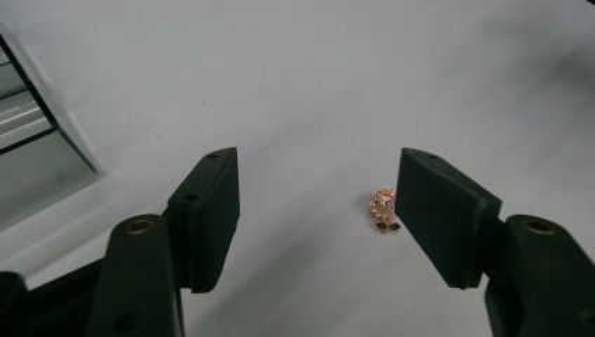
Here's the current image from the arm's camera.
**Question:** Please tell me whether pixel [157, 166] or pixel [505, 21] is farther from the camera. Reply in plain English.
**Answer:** Pixel [505, 21].

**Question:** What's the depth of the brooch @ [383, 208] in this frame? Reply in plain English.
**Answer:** Around 0.146 metres.

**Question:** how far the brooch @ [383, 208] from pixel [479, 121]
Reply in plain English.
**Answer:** Around 0.101 metres.

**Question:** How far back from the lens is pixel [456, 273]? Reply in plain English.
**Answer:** I'd say 0.079 metres.

